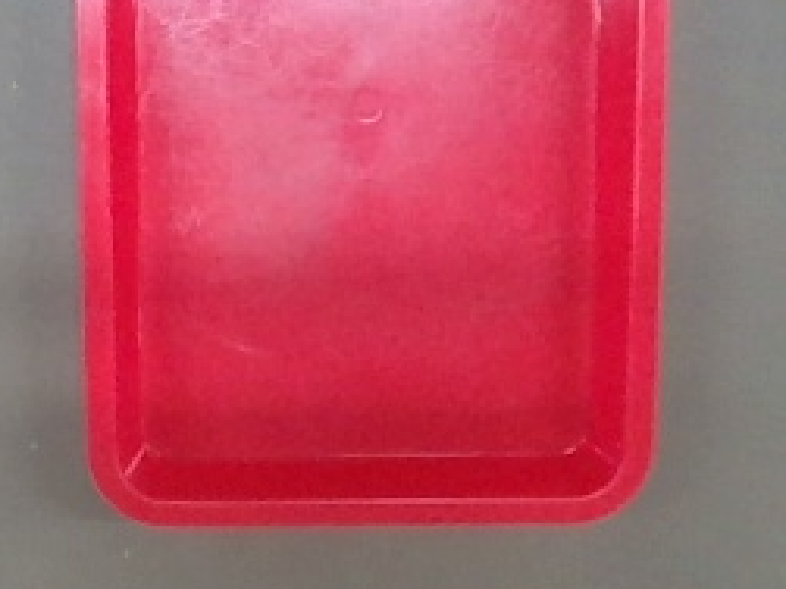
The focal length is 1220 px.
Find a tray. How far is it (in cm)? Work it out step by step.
Location: (377, 10)
Edges: (82, 161), (662, 161)
Size in the image = 662 - 82 = 580 px
Physical size ≈ 26.3 cm
Depth = focal length × physical size / size in the image = 1220 × 26.3 / 580 = 55.3 cm
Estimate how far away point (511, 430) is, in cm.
58.9
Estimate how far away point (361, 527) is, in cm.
59.7
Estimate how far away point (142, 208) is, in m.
0.58
